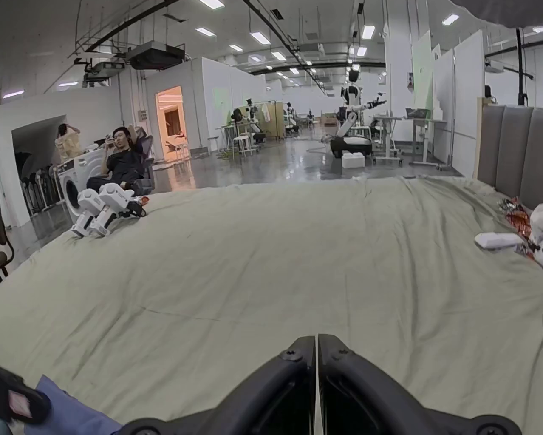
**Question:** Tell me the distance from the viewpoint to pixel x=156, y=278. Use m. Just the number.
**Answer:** 0.485

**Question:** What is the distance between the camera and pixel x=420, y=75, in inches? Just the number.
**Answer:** 119.8

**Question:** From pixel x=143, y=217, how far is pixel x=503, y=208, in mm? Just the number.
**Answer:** 1275

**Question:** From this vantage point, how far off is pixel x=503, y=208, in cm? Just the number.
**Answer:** 49.7

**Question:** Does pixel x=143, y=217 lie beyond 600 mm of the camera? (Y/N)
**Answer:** Y

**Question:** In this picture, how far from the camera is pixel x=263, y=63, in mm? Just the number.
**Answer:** 6487

